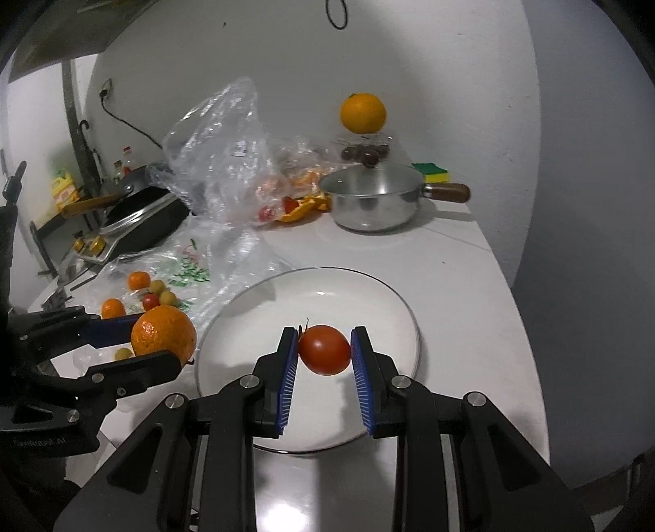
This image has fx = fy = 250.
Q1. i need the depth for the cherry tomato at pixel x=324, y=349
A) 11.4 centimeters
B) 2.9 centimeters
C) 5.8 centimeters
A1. A

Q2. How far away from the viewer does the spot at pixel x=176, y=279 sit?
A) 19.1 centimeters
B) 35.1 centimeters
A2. B

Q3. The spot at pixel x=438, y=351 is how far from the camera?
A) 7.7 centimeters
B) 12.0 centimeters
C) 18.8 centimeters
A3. C

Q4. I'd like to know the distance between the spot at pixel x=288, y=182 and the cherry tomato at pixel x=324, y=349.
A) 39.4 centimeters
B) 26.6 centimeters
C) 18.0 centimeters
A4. A

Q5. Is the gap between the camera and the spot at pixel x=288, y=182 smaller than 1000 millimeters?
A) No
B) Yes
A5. B

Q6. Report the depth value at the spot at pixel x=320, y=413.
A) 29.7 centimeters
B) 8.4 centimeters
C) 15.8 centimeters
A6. C

